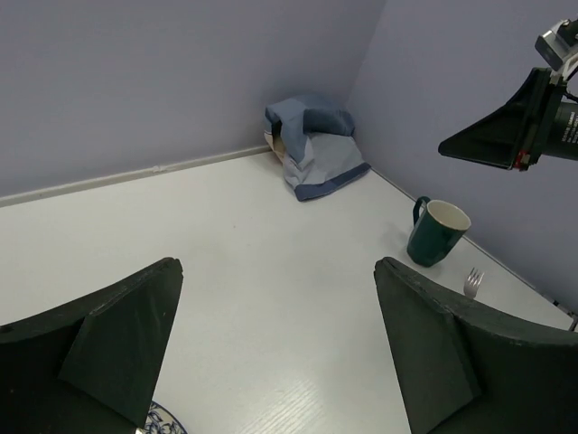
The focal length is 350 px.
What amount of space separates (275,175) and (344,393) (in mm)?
482

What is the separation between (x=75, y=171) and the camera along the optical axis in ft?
2.027

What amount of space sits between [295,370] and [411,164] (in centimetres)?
64.2

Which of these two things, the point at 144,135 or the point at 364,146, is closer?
the point at 144,135

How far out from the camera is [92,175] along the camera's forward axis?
0.644m

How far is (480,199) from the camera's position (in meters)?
0.803

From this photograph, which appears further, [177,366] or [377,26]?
[377,26]

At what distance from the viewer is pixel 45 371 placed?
6.8 centimetres

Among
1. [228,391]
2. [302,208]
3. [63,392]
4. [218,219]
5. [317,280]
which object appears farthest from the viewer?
[302,208]

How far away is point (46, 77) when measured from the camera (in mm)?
502

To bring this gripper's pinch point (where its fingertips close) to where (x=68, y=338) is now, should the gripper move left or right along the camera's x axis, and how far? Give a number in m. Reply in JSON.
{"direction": "left", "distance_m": 0.042}

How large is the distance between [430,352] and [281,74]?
0.783 m

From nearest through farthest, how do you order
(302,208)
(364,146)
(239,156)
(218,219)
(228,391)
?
(228,391)
(218,219)
(302,208)
(239,156)
(364,146)

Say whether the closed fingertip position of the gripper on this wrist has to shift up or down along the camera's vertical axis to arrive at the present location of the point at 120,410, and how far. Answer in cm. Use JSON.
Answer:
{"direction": "down", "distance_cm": 3.5}

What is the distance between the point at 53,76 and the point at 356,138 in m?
0.738

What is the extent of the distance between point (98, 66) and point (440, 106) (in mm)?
697

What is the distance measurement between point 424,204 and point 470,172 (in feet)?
0.666

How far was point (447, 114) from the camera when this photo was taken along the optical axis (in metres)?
0.804

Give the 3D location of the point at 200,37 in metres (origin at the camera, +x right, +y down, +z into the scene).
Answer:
(-0.159, -0.321, 0.611)

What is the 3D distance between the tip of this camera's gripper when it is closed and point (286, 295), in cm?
40.5

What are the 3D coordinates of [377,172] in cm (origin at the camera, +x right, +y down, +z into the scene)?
(22.9, -13.2, 93.6)

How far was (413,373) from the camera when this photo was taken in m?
0.103

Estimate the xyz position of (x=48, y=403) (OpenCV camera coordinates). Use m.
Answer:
(-0.048, 0.036, 0.069)

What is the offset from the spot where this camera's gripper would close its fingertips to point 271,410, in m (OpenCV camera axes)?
(-0.018, 0.204, 0.262)

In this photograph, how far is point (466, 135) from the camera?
39.6cm

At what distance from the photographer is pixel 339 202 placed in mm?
776
